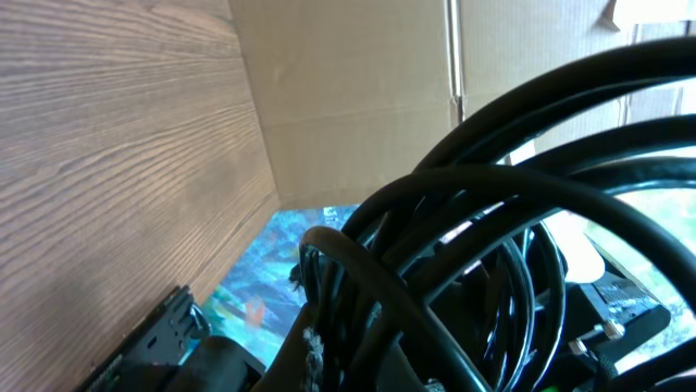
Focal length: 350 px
Query: how far away is the spot at pixel <90, 343> from the camera in this shot
(in inches)
Result: 14.3
Query: Find out if the spot at pixel <46, 152> is farther than 8 in from the camera
Reply YES or NO.
Result: YES.
Query: Is the spot at pixel <29, 32> or is the spot at pixel <325, 81> the farther one from the camera?
Result: spot at pixel <325, 81>
